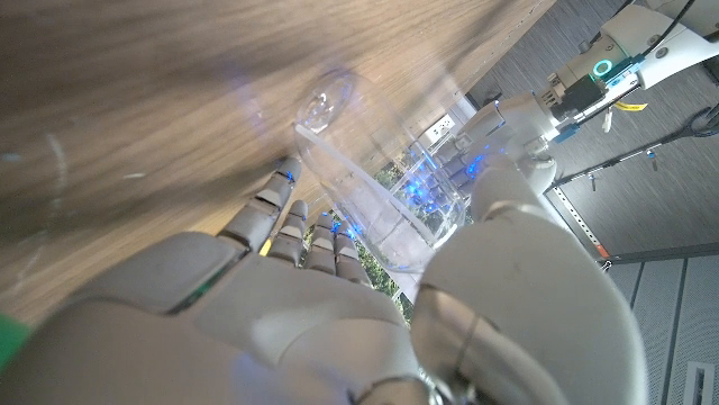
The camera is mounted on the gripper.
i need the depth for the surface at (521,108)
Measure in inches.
11.8 in.
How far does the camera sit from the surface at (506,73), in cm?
163.6 cm.
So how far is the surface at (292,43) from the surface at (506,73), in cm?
196.6 cm.
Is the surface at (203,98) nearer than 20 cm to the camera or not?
Yes.
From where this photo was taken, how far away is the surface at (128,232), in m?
0.118 m.
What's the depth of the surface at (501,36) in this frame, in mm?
408 mm.
